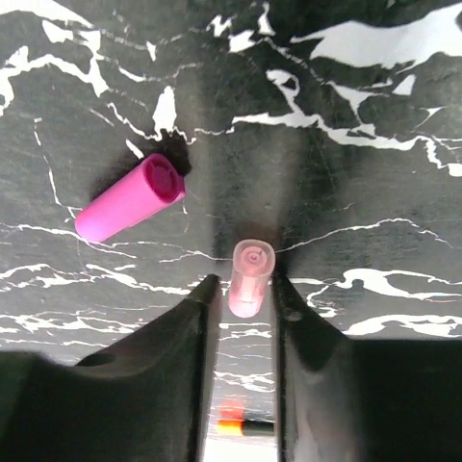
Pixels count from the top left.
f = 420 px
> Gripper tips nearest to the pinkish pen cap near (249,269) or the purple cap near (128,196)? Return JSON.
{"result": "pinkish pen cap"}
